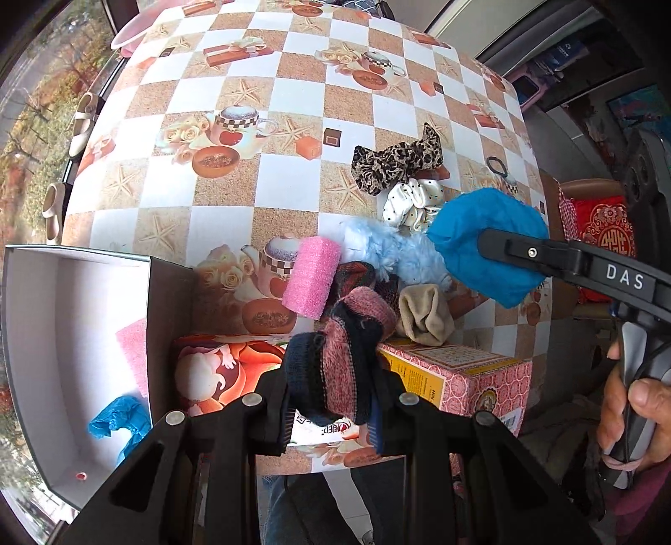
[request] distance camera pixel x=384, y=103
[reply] 280 millimetres
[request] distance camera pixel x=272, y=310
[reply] 245 millimetres
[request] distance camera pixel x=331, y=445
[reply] 251 millimetres
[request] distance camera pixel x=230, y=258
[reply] 236 millimetres
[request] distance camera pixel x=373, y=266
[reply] 215 millimetres
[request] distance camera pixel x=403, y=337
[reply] 255 millimetres
